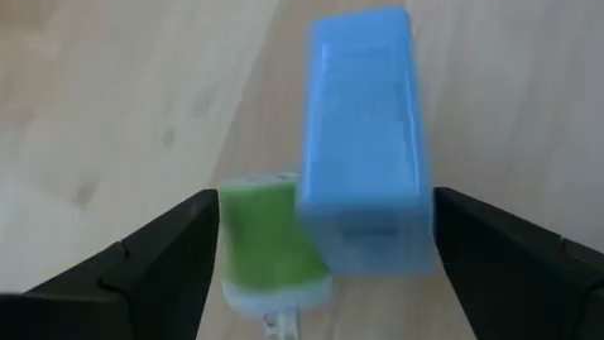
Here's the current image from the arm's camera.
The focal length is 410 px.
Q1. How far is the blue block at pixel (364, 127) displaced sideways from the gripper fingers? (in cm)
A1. Right 0.6 centimetres

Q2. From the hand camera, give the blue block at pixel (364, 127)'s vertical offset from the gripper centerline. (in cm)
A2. Up 2.8 centimetres

